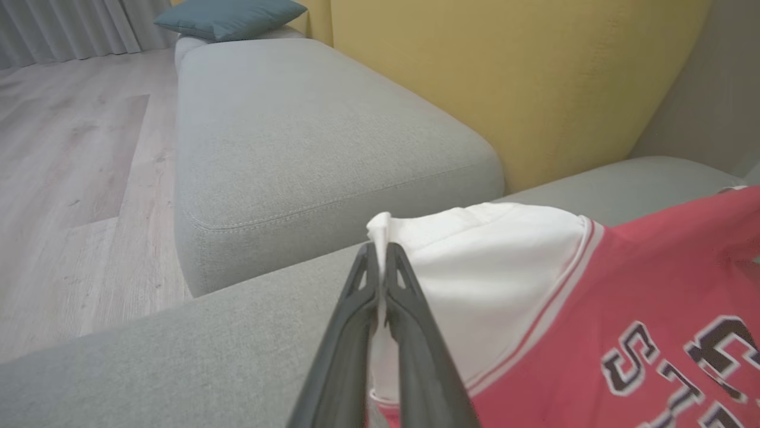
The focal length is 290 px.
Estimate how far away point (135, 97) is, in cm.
160.6
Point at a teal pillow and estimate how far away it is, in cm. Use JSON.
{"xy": [231, 18], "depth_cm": 110.7}
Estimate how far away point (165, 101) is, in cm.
157.1
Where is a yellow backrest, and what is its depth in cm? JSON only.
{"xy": [522, 78], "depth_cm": 50.8}
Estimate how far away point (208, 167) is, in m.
0.427
